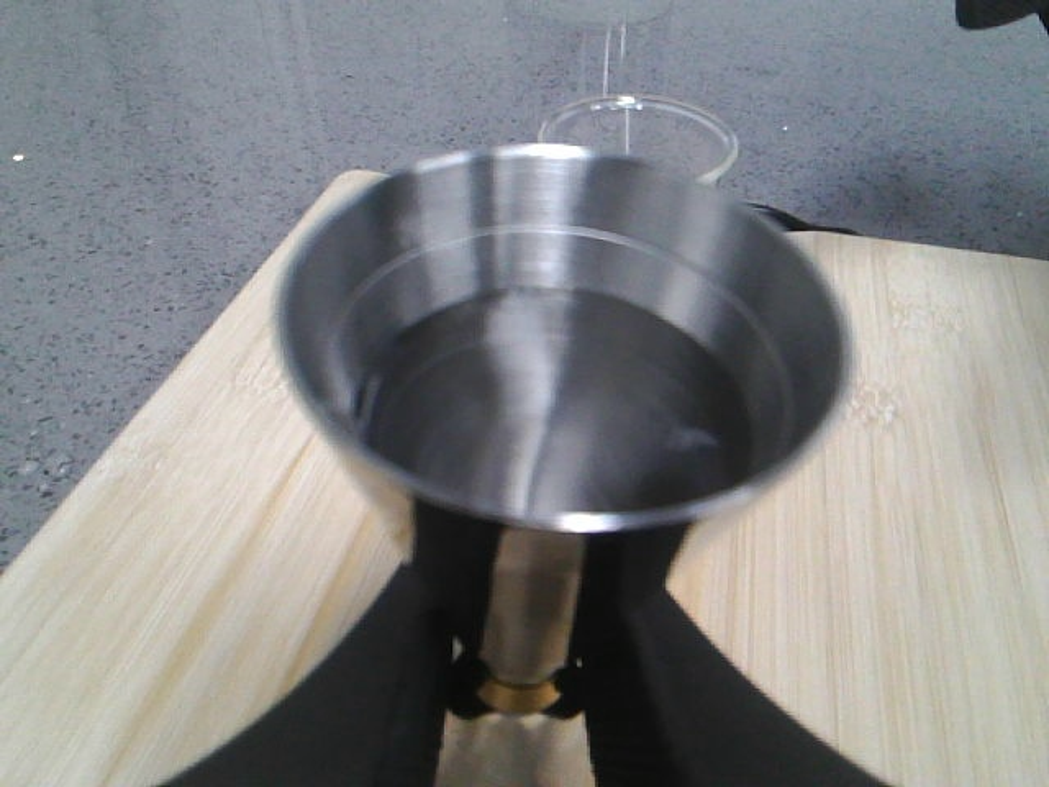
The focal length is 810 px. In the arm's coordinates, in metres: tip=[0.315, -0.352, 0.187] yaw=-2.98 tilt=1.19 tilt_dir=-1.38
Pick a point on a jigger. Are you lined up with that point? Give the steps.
Jigger: at (563, 353)
Going straight down, the gripper lands at: (522, 590)
Error right in the image ≈ 0.006 m
Error up in the image ≈ 0.003 m
Image right, in the arm's axes = (cos(yaw), sin(yaw)) = (cos(-2.98), sin(-2.98)) = (-0.987, -0.161)
Image up, in the arm's axes = (-sin(yaw), cos(yaw)) = (0.161, -0.987)
Move = error right × image right + error up × image up = 0.006 × (-0.987, -0.161) + 0.003 × (0.161, -0.987) = (-0.005, -0.004) m
Target = tip + move = (0.315, -0.352) + (-0.005, -0.004) = (0.310, -0.356) m
Length of the move = √((-0.005)² + (-0.004)²) = 0.006 m
Lined up (within 0.02 m)? 0.006 < 0.02, so yes
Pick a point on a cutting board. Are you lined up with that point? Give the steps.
Cutting board: at (213, 556)
Going straight down, the gripper lands at: (522, 590)
Error right in the image ≈ -0.070 m
Error up in the image ≈ 0.041 m
Image right, in the arm's axes = (cos(yaw), sin(yaw)) = (cos(-2.98), sin(-2.98)) = (-0.987, -0.161)
Image up, in the arm's axes = (-sin(yaw), cos(yaw)) = (0.161, -0.987)
Move = error right × image right + error up × image up = -0.070 × (-0.987, -0.161) + 0.041 × (0.161, -0.987) = (0.076, -0.029) m
Target = tip + move = (0.315, -0.352) + (0.076, -0.029) = (0.391, -0.381) m
Length of the move = √(0.076² + (-0.029)²) = 0.081 m
Lined up (within 0.02 m)? 0.081 ≥ 0.02, so no
